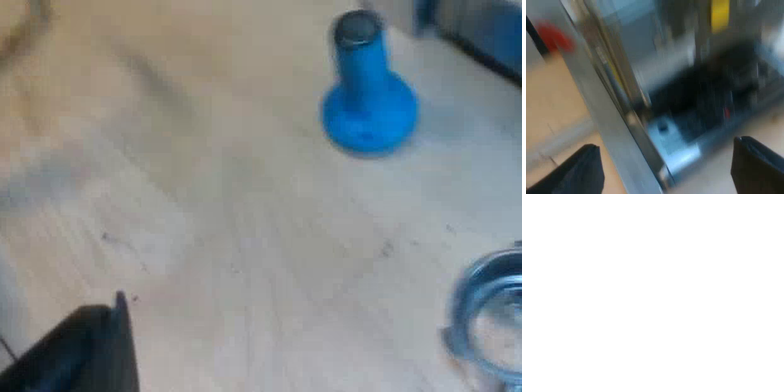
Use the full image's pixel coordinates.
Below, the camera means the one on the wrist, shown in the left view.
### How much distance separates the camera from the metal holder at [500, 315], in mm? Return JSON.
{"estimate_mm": 351}

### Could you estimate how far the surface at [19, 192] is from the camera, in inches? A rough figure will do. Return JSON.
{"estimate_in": 18}

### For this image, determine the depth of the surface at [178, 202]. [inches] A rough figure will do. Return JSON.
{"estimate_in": 17}

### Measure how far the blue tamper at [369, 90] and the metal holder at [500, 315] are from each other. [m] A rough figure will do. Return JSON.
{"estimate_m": 0.12}

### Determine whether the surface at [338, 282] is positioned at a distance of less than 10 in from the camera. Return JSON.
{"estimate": false}

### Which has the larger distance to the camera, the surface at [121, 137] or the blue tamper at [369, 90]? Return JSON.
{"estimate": "surface at [121, 137]"}

